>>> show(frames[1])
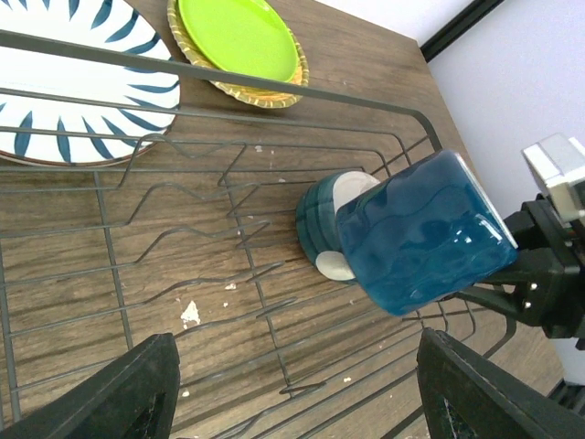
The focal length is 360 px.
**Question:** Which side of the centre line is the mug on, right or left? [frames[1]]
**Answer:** right

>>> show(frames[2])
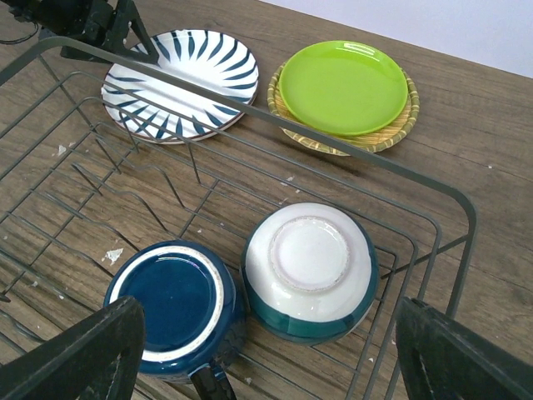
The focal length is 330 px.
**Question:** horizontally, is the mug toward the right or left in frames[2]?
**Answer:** left

